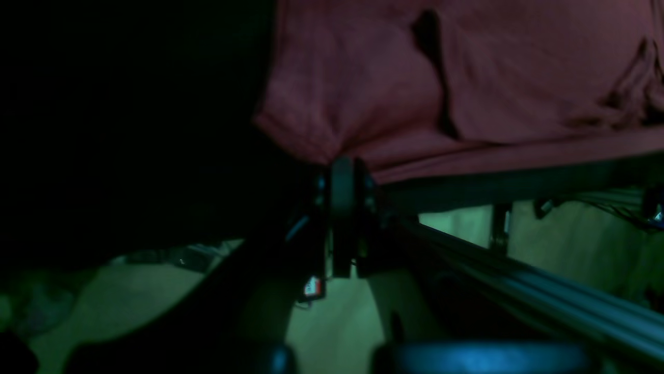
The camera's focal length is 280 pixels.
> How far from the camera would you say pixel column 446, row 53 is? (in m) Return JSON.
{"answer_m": 0.186}
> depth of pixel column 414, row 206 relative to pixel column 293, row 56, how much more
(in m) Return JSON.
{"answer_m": 0.055}
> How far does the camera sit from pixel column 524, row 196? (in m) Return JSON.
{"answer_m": 0.255}
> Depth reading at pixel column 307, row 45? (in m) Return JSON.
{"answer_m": 0.156}
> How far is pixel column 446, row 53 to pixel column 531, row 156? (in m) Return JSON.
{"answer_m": 0.124}
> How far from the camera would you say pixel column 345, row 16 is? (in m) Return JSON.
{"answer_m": 0.167}
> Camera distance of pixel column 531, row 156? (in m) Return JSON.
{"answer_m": 0.239}
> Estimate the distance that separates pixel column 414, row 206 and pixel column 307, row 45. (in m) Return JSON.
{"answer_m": 0.129}
